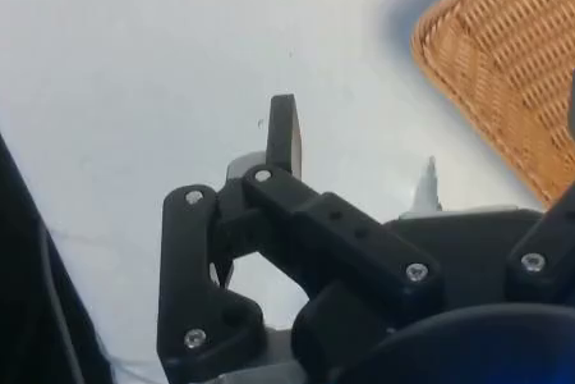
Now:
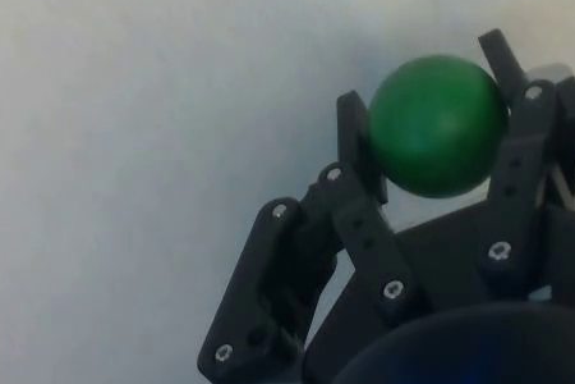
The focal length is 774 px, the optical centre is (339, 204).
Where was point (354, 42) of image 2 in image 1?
out of view
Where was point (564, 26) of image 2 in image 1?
out of view
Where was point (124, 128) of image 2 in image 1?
out of view
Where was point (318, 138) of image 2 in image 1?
out of view
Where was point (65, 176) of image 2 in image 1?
out of view
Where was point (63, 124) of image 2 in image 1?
out of view
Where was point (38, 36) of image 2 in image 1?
out of view
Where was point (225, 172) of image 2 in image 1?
out of view
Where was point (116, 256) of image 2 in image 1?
out of view
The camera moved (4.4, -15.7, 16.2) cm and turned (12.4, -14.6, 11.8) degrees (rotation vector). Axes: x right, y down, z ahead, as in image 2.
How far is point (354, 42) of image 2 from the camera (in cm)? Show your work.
In image 1: out of view, so can't triangulate
Depth ≈ 31.2 cm
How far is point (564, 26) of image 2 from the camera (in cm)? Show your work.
In image 1: out of view, so can't triangulate
Depth ≈ 30.4 cm
